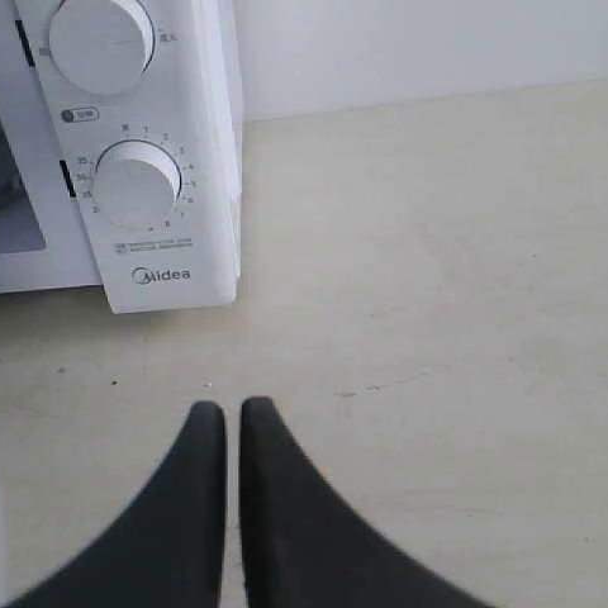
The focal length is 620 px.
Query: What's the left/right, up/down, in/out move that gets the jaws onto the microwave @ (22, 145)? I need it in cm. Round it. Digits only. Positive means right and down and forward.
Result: -12, -2, 26
